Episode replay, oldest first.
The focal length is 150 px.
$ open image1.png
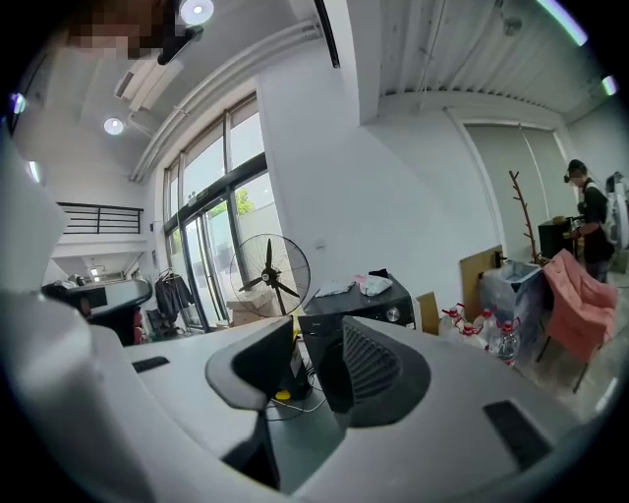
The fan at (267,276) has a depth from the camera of 4.5 feet.
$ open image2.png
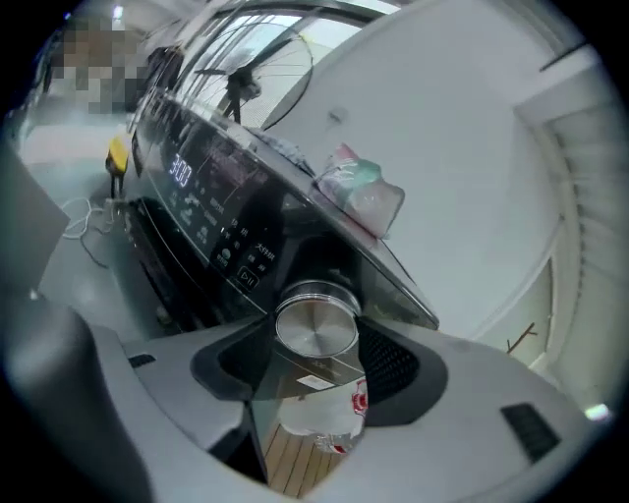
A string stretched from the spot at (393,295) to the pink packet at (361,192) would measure 0.5 feet.
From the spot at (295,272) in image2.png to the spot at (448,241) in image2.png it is 3.7 feet.
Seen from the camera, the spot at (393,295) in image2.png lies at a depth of 0.4 feet.
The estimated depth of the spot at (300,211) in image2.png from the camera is 0.3 feet.
